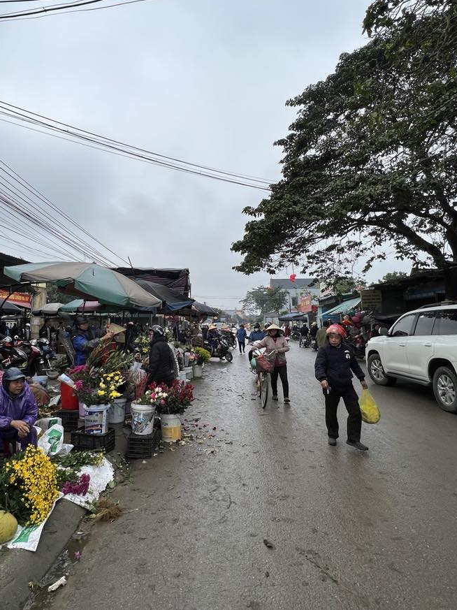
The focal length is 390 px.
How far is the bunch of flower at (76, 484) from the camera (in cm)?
364.6
